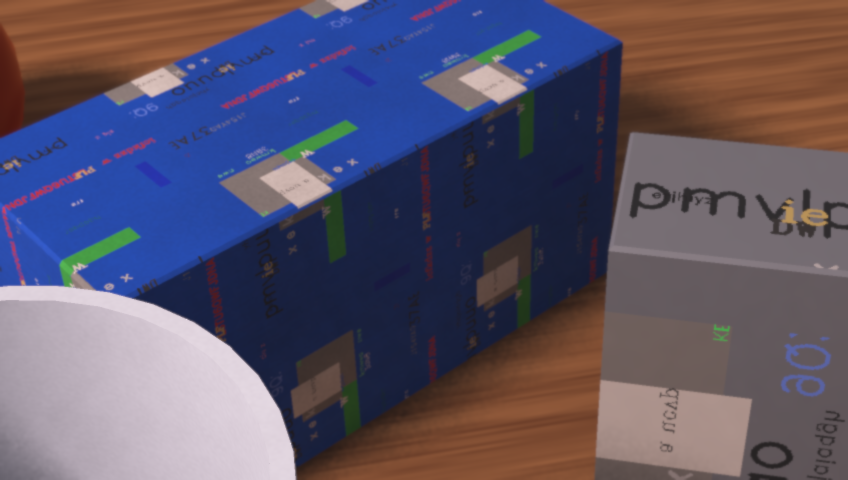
| farther one between the spot at (x=803, y=197) and the spot at (x=567, y=4) | The spot at (x=567, y=4) |
| farther one between the spot at (x=757, y=100) and the spot at (x=433, y=438) | The spot at (x=757, y=100) |
| farther one between the spot at (x=227, y=252) and the spot at (x=33, y=358) | The spot at (x=227, y=252) |
